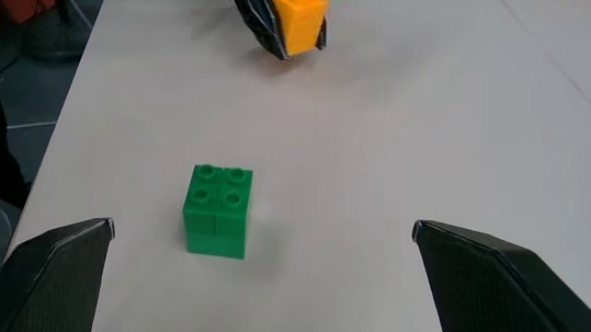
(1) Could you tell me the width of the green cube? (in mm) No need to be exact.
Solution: The width of the green cube is 29 mm.
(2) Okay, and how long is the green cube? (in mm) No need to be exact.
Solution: Along its longest axis, the green cube measures 44 mm.
